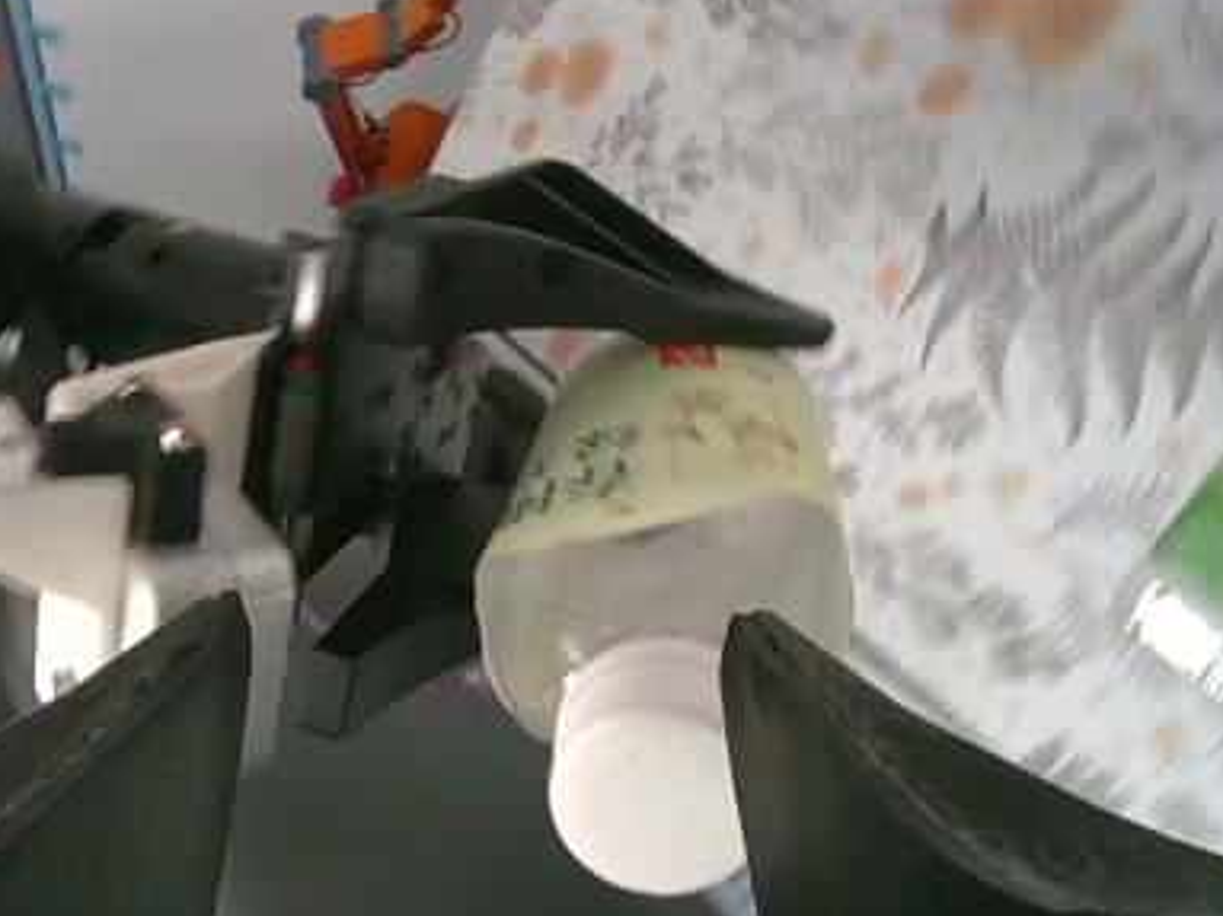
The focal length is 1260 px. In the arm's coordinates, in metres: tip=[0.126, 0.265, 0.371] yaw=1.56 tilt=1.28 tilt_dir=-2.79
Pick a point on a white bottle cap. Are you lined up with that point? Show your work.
White bottle cap: pixel (637, 777)
Going straight down, the gripper lands at: (680, 647)
Gap right in the picture ≈ -0.002 m
Gap up in the picture ≈ -0.017 m
Picture right, in the arm's axes = (cos(yaw), sin(yaw)) = (cos(1.56), sin(1.56)) = (0.011, 1.000)
Picture up, in the arm's axes = (-sin(yaw), cos(yaw)) = (-1.000, 0.011)
Move = gap right × picture right + gap up × picture up = -0.002 × (0.011, 1.000) + (-0.017) × (-1.000, 0.011) = (0.017, -0.002) m
Goal = tip + move = (0.126, 0.265) + (0.017, -0.002) = (0.143, 0.263) m
Distance to move = √(0.017² + (-0.002)²) = 0.017 m
Lined up (within 0.02 m)? 0.017 < 0.02, so yes
